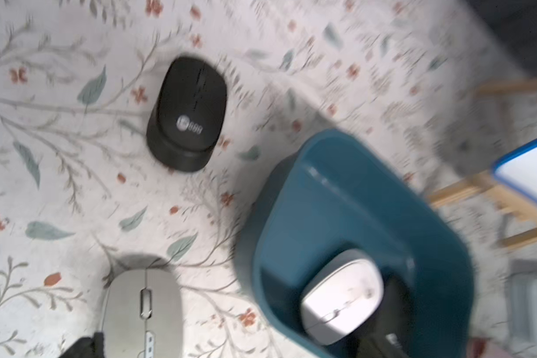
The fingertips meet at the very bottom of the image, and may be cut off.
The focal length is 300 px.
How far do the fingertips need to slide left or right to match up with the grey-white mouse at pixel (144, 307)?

59 millimeters to the left

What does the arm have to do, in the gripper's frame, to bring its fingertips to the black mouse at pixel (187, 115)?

31 millimeters to the left; 27 millimeters up; 172 millimeters forward

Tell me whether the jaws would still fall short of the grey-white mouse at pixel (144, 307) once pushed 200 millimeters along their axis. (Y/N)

N

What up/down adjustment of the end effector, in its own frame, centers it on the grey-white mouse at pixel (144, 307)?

79 millimeters down

